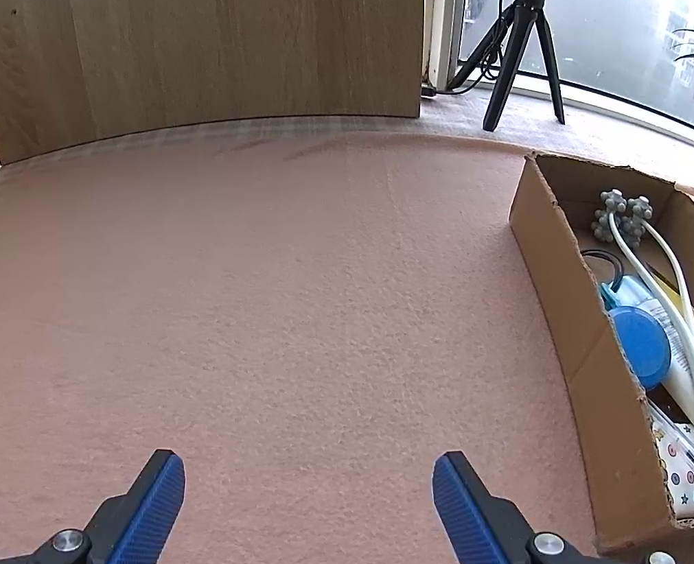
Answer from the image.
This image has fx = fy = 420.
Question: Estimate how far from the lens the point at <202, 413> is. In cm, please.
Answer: Around 20.9 centimeters

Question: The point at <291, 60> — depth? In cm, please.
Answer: Around 40.8 centimeters

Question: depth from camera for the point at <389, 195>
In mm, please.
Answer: Around 341 millimeters

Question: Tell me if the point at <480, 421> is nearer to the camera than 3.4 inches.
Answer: No

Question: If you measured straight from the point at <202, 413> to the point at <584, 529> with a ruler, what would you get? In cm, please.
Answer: Around 21.6 centimeters

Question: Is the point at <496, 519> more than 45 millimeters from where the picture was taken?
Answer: Yes

